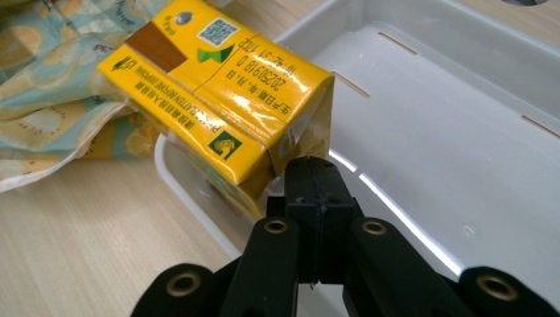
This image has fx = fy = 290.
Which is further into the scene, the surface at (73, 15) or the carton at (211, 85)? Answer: surface at (73, 15)
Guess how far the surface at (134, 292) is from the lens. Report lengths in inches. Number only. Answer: 6.5
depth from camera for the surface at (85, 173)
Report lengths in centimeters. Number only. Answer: 20.0
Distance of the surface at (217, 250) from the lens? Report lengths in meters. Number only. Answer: 0.170
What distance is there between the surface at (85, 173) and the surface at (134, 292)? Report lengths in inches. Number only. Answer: 3.6
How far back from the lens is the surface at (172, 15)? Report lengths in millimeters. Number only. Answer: 119
